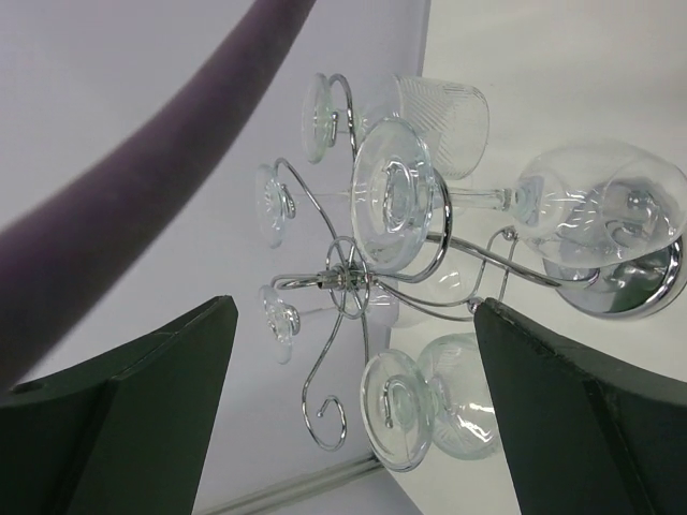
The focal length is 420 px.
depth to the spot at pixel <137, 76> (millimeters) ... 524
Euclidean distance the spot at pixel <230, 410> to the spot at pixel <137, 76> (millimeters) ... 539
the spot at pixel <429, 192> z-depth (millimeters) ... 175
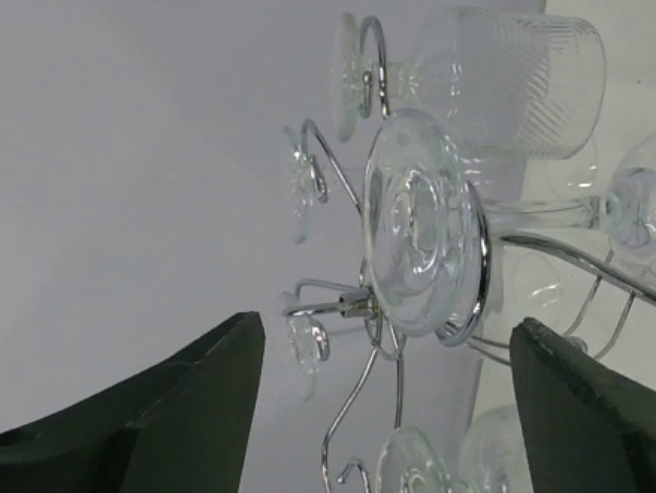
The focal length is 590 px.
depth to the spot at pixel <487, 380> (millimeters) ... 798
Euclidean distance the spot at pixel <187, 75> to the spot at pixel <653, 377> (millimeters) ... 536
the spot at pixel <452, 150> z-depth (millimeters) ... 165
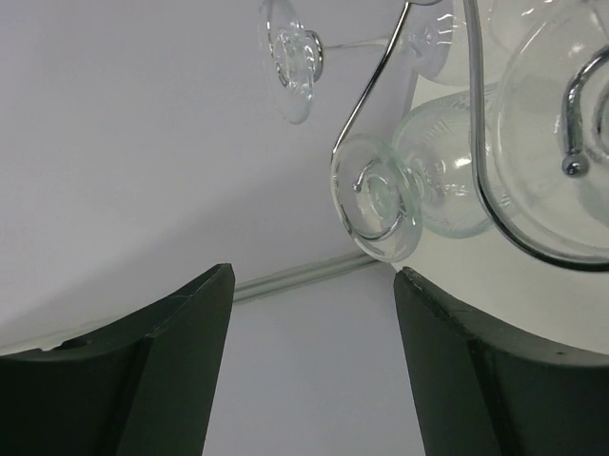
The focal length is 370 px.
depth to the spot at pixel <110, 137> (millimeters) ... 496
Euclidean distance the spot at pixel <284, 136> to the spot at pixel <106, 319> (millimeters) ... 469
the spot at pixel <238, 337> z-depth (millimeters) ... 699
